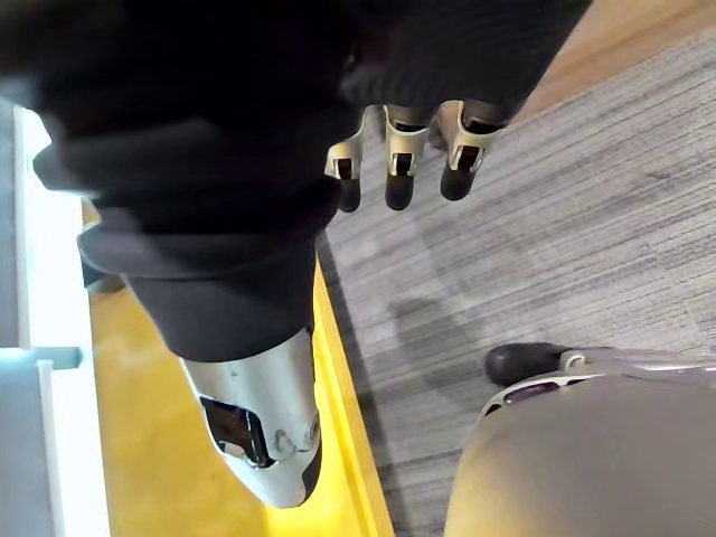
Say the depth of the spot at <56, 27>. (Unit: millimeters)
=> 34 mm.
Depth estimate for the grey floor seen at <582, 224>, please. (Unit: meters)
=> 0.54 m.
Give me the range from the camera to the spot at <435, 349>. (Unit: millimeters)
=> 595 mm.
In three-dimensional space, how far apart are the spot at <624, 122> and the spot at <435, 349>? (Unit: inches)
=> 18 in.
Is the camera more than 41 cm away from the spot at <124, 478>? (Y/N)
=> Y.
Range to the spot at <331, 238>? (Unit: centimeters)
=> 71 cm.
